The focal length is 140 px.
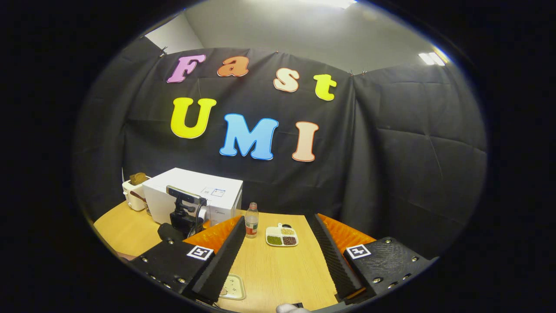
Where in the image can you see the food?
[224, 291]

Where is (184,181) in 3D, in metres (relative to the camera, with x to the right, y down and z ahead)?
(-0.431, 0.114, 0.530)

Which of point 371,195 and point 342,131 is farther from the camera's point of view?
point 342,131

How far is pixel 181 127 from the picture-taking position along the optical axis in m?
0.75

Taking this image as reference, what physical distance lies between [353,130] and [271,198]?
0.82m

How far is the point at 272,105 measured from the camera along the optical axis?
0.87 metres

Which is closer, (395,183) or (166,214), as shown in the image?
(166,214)

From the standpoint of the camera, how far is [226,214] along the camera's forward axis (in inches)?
16.42

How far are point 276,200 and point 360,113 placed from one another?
3.136 ft

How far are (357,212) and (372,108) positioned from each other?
2.701 ft

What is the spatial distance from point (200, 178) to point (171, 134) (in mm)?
466

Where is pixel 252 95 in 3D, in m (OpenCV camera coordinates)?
(-0.175, -0.485, 0.832)

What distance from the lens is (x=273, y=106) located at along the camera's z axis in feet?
2.85

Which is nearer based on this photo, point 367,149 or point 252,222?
point 252,222

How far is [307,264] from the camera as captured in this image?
0.41 m

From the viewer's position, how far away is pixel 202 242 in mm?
79

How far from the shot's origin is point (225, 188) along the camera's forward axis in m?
0.58

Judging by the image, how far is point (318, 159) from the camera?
3.144ft
